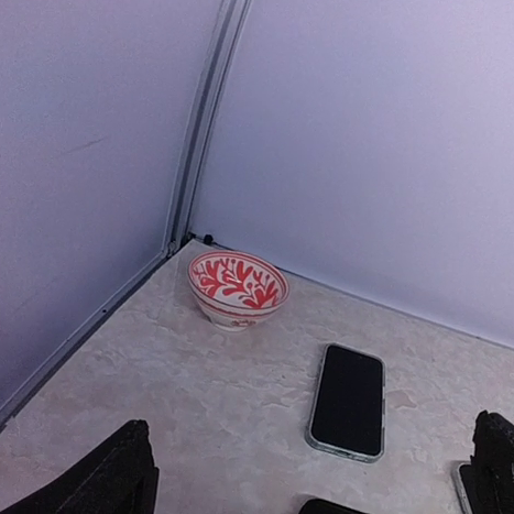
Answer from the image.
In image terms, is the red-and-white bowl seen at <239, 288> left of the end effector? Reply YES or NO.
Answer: YES
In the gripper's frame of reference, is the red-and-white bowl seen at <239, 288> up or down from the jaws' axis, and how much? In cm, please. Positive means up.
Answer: -16.1
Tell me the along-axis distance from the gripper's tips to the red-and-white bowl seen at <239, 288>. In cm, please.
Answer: 33.9
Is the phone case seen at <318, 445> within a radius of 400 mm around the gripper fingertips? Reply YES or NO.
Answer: YES
